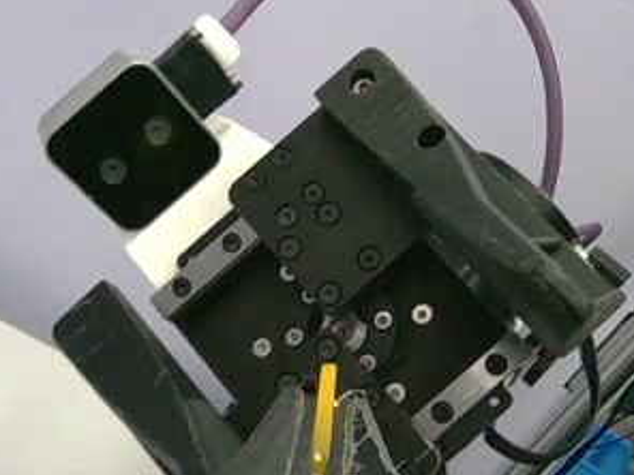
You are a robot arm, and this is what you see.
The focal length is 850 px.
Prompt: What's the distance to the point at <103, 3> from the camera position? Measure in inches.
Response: The point at <103, 3> appears at a camera distance of 29.4 inches.

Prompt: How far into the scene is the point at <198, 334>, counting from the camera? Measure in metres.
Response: Along the camera's viewing axis, the point at <198, 334> is 0.255 metres out.

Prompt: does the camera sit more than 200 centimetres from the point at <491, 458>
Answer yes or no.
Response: no

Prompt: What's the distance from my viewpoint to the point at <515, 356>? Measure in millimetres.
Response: From the viewpoint of this photo, the point at <515, 356> is 223 millimetres away.

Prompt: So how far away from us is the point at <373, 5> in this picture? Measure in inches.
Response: The range from the camera to the point at <373, 5> is 28.4 inches.

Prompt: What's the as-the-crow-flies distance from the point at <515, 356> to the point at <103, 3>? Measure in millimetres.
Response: The segment joining the point at <515, 356> and the point at <103, 3> has a length of 618 millimetres.

